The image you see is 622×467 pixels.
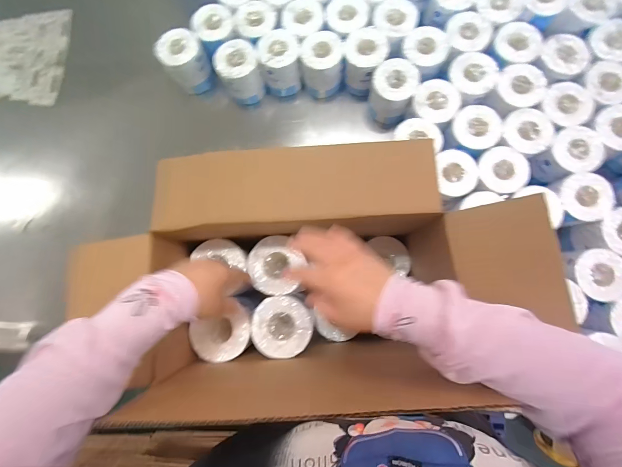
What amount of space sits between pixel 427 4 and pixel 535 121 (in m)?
0.375

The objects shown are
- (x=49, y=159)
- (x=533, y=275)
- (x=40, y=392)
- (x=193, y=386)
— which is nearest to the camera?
(x=40, y=392)

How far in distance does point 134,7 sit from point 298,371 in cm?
114.8

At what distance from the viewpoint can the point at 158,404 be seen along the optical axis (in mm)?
327

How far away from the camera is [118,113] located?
3.116 feet

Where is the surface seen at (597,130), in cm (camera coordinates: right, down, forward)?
(59.0, -21.2, 61.9)

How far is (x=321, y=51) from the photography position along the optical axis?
2.227 feet

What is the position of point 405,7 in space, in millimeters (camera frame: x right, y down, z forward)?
(213, -508, 676)

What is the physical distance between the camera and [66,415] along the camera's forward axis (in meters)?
0.265

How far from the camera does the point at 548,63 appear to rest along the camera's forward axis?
25.42 inches

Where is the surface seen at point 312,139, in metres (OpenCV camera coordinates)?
(0.004, -0.244, 0.781)

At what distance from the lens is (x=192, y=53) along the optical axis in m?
0.717

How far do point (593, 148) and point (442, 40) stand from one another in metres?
0.386

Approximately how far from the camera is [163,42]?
0.707 meters

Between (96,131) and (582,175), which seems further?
(96,131)

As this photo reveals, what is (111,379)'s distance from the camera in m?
0.294

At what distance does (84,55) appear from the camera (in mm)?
873

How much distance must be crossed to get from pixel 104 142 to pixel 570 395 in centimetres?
117.9

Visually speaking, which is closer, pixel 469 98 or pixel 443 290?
pixel 443 290

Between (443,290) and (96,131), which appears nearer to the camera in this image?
(443,290)

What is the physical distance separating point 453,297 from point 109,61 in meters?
1.131

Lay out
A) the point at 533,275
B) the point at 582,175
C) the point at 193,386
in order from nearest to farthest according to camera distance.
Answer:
1. the point at 533,275
2. the point at 193,386
3. the point at 582,175

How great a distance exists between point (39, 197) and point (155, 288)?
2.680 ft
